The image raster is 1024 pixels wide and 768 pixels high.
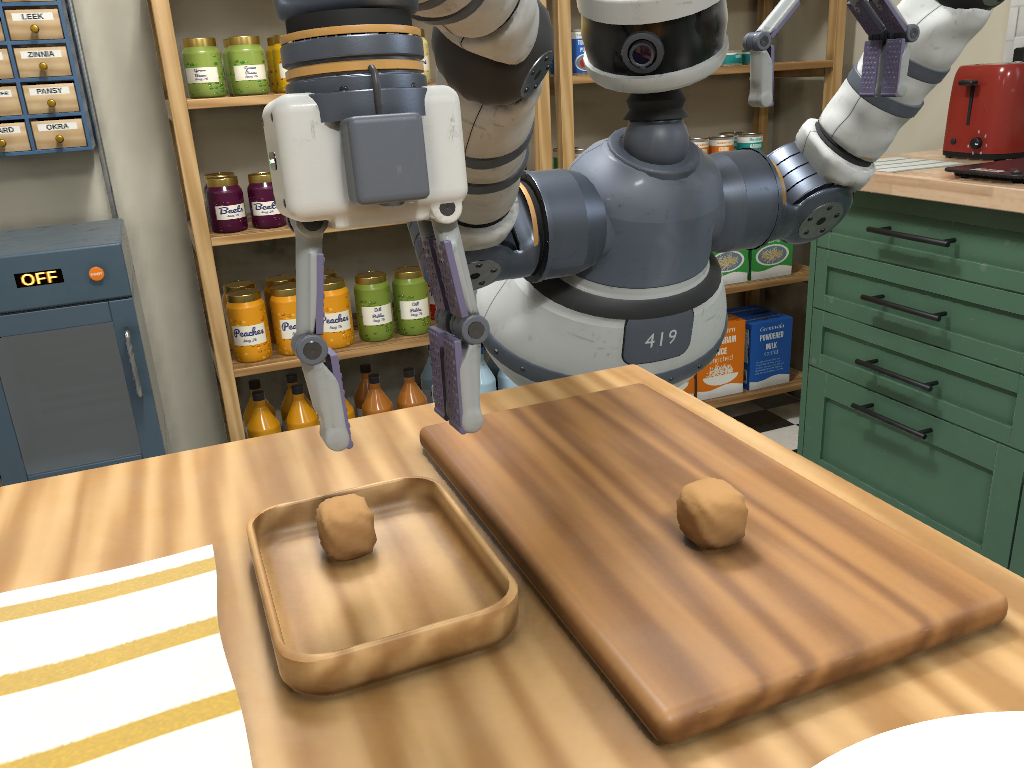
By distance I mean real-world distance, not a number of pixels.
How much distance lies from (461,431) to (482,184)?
1.232 feet

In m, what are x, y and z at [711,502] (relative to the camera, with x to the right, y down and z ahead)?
(0.096, 0.057, 0.413)

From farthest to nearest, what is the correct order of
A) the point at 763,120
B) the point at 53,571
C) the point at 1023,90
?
the point at 763,120, the point at 1023,90, the point at 53,571

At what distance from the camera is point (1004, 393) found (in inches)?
62.76

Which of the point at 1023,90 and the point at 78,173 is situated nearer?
the point at 1023,90

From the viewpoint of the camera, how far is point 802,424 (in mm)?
2135

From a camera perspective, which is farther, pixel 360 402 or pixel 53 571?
pixel 360 402

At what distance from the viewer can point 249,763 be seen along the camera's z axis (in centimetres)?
32.7

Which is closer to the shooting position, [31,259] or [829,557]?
[829,557]

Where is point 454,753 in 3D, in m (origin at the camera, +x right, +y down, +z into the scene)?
(-0.022, 0.141, 0.328)

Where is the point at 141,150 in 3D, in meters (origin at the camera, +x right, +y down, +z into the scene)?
(-0.949, -0.598, 2.202)

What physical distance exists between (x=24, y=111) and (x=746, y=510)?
206.7 centimetres

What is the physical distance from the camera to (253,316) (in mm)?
2080

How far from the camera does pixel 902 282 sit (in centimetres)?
176.1

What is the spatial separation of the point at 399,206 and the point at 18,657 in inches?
10.73

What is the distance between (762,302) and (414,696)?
2940mm

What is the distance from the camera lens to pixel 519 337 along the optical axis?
3.315 ft

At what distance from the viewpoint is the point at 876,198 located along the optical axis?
1785 mm

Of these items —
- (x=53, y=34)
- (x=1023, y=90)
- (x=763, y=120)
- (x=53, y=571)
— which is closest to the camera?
(x=53, y=571)

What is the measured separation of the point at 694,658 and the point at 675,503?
0.132 metres

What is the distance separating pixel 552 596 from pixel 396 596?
0.078 metres

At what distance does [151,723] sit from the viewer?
0.351 metres

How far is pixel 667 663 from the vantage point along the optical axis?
0.346 meters
